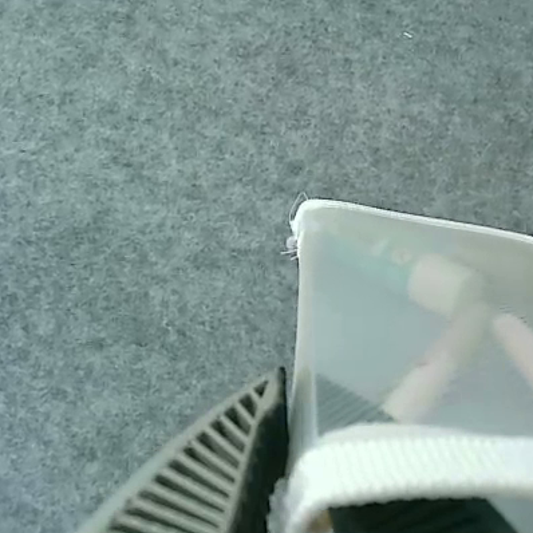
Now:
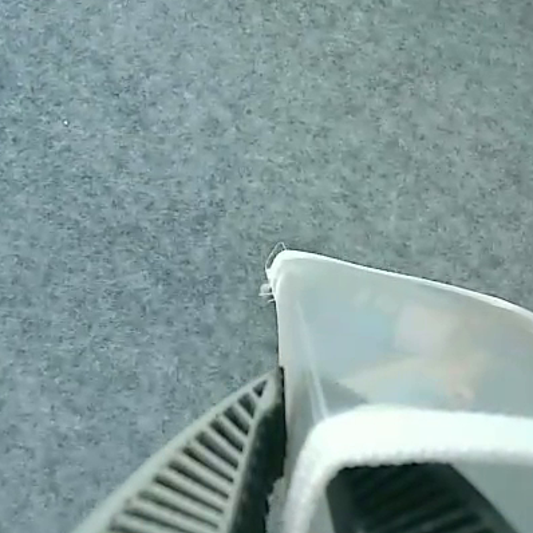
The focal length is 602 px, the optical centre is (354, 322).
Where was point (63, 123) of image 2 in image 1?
out of view
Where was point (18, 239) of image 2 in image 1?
out of view
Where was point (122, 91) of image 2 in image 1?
out of view
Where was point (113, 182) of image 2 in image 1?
out of view
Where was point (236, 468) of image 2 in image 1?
on the gripper
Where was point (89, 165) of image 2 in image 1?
out of view
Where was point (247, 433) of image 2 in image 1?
on the gripper
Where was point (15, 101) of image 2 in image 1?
out of view
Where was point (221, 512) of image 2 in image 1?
on the gripper
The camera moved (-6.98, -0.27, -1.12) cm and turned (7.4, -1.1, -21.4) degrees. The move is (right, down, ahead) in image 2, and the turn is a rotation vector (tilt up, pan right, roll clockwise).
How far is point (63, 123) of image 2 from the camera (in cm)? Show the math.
In image 1: out of view, so can't triangulate
Estimated depth: about 28.5 cm
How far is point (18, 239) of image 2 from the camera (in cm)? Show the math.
In image 1: out of view, so can't triangulate
Estimated depth: about 26.8 cm
